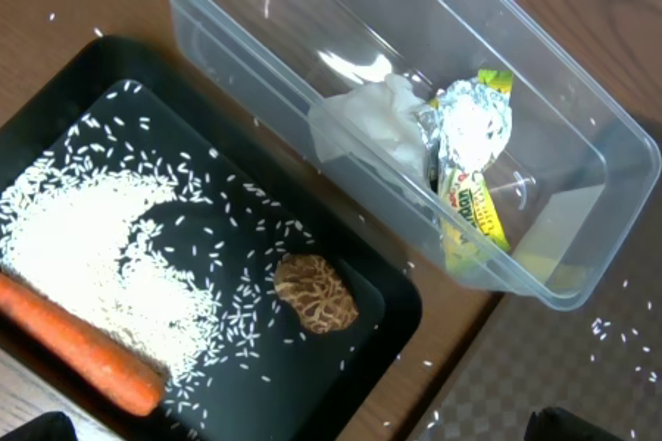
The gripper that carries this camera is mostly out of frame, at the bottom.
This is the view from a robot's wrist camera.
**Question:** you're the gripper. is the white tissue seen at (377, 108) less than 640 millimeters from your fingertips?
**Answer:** Yes

